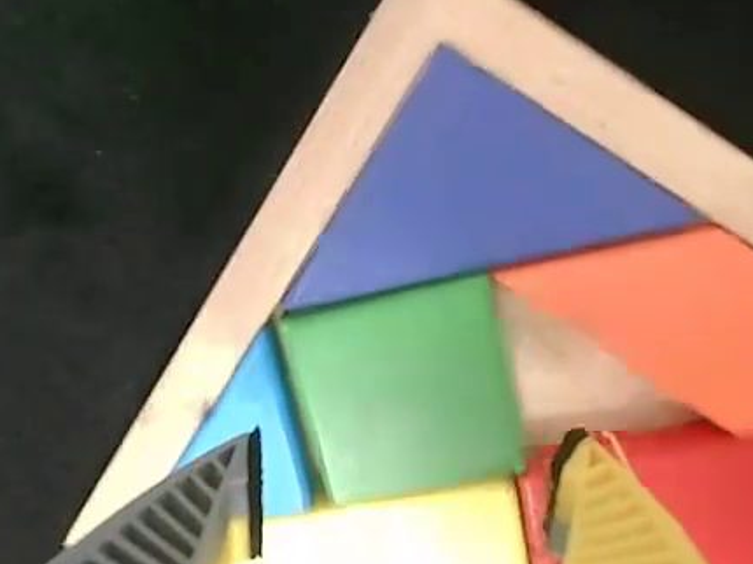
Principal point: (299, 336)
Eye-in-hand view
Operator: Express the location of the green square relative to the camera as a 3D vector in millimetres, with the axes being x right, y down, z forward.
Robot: (17, 7, 133)
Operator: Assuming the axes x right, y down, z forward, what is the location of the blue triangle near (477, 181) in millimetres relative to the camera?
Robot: (27, -24, 121)
